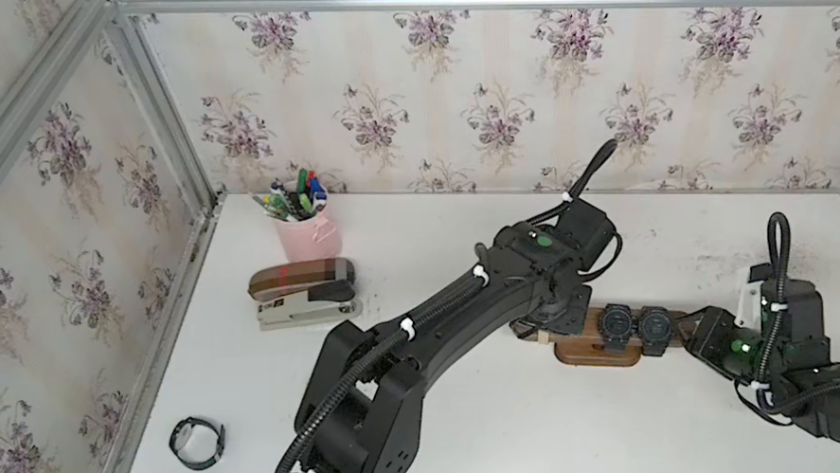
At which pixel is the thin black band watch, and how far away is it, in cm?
(180, 432), 89.9 cm
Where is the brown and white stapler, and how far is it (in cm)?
(309, 292), 102.2 cm
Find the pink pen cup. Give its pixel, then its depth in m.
(314, 238), 1.049 m
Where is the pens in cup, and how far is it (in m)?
(300, 202), 1.034 m
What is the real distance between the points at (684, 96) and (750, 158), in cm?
19.6
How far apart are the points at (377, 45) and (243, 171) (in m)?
0.35
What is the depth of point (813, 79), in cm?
110.1
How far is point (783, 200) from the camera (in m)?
1.23
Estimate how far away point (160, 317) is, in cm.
110.3
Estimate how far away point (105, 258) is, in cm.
96.8
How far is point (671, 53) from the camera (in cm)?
107.0
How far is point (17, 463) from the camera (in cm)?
79.7
